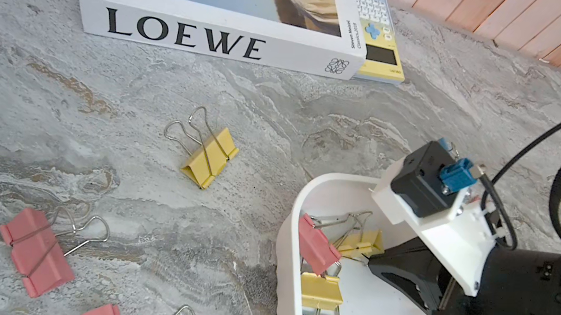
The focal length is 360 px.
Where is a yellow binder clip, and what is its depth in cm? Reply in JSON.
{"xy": [207, 160], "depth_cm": 29.7}
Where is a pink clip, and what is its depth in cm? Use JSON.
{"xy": [317, 249], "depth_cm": 29.9}
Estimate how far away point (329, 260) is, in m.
0.30
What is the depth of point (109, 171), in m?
0.28
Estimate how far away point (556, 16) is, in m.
0.59
